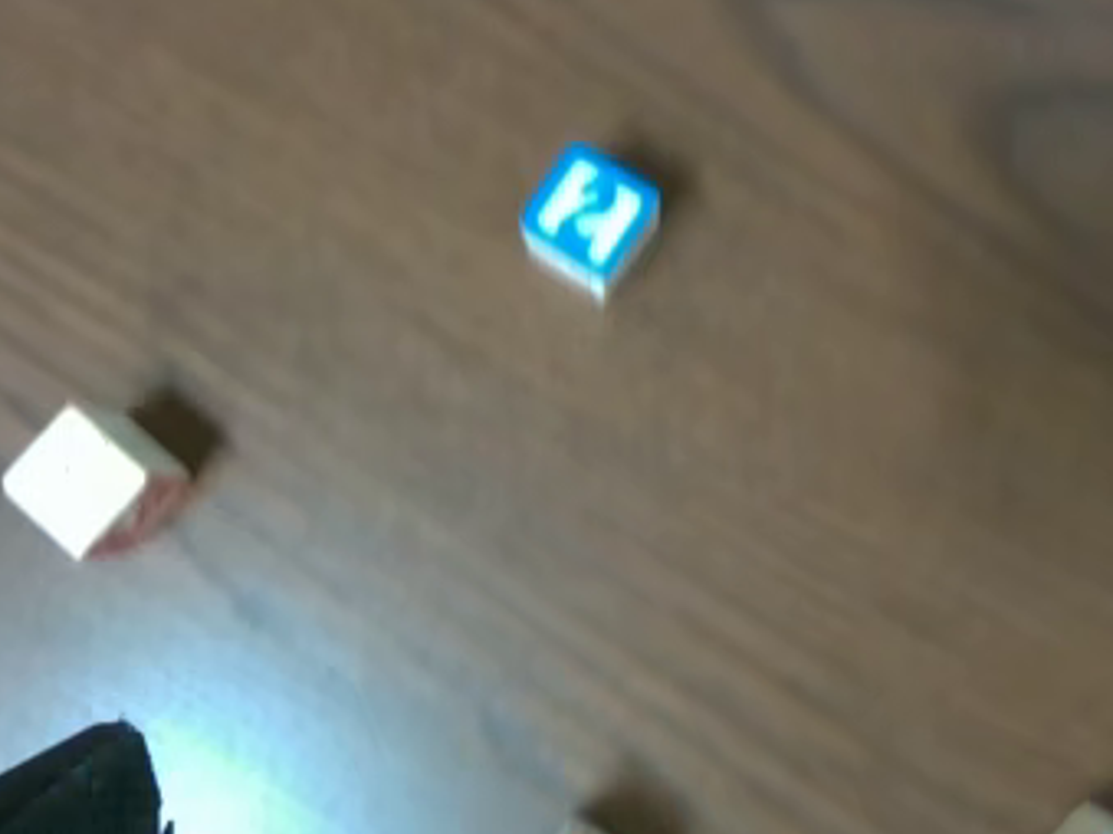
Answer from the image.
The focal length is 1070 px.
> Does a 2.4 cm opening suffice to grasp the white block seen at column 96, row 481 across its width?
No.
